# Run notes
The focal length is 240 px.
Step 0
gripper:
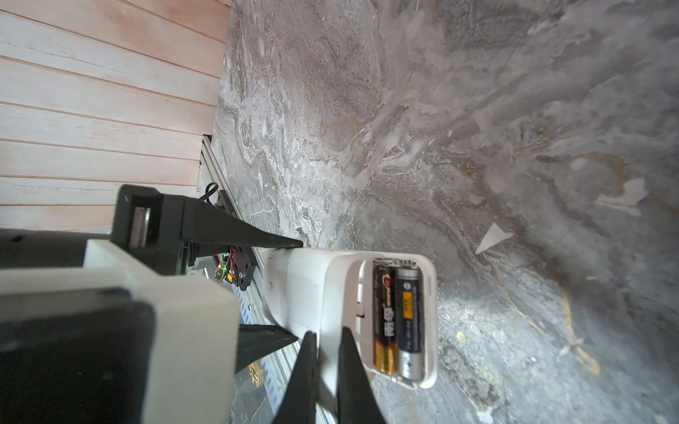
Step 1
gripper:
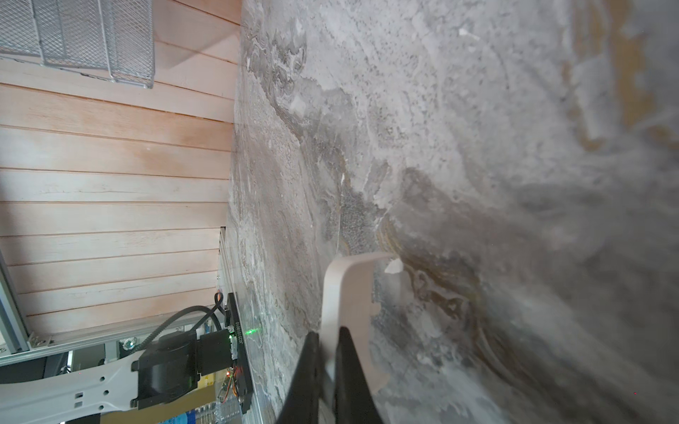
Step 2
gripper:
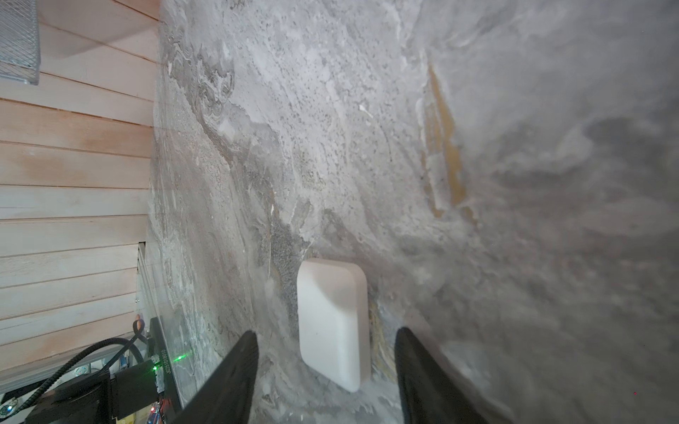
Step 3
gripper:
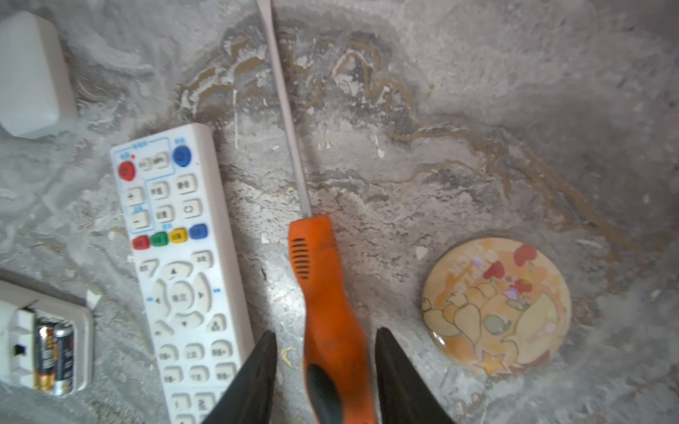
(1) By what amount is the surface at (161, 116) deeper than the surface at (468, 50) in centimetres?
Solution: 3 centimeters
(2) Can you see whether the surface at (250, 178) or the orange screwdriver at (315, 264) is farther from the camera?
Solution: the surface at (250, 178)
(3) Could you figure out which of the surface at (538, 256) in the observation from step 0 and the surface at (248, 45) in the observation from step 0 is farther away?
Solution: the surface at (248, 45) in the observation from step 0
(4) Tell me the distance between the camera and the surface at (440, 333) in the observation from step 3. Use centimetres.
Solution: 11 centimeters
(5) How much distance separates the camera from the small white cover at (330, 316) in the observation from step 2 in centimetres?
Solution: 11 centimeters
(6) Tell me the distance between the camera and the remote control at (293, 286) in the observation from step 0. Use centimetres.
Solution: 15 centimeters
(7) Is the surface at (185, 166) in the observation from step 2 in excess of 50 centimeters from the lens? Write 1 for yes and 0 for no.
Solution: 0
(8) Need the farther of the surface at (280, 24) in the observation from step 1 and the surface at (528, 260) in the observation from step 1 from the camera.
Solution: the surface at (280, 24) in the observation from step 1
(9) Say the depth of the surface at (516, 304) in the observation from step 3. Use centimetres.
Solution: 10 centimeters
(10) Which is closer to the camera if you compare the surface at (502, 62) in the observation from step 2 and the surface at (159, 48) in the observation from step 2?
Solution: the surface at (502, 62) in the observation from step 2
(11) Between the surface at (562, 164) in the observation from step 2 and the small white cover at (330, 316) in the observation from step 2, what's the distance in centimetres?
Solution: 10 centimeters
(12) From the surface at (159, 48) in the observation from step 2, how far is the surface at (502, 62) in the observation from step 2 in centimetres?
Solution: 50 centimeters
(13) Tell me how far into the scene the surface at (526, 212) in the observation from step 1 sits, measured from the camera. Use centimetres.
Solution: 7 centimeters
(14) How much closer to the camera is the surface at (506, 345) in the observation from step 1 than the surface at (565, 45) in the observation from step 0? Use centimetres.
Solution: 3 centimeters
